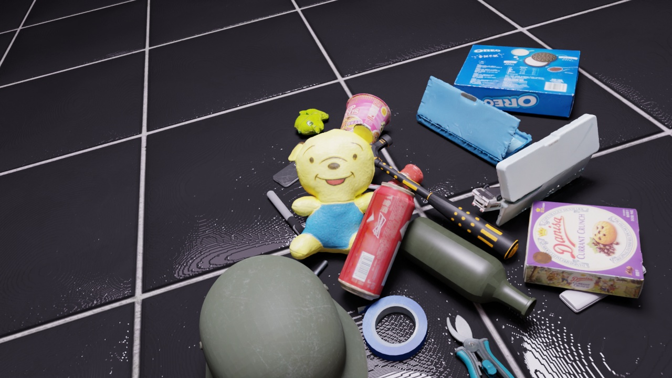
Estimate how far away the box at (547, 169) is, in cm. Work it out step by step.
Edge pixels: (594, 115), (497, 225)
Physical span across the line of sight ~ 23.5 cm
Apparent span = sqrt((594 - 497)**2 + (225 - 115)**2) = 147 px
Focal length ~ 480 px
Depth = focal length * physical span / apparent span = 480 * 23.5 / 147 = 76.7 cm
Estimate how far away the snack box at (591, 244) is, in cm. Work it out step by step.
Edge pixels: (525, 250), (641, 250)
Physical span across the line of sight ~ 17.0 cm
Apparent span = 641 - 525 = 116 px
Depth = focal length * physical span / apparent span = 480 * 17.0 / 116 = 70.3 cm
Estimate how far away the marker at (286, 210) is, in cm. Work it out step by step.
Edge pixels: (268, 191), (301, 233)
Physical span across the line of sight ~ 9.7 cm
Apparent span = sqrt((301 - 268)**2 + (233 - 191)**2) = 53 px
Depth = focal length * physical span / apparent span = 480 * 9.7 / 53 = 87.8 cm
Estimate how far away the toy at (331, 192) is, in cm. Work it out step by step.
Edge pixels: (332, 129), (334, 253)
Physical span across the line of sight ~ 20.4 cm
Apparent span = sqrt((334 - 332)**2 + (253 - 129)**2) = 124 px
Depth = focal length * physical span / apparent span = 480 * 20.4 / 124 = 79.0 cm
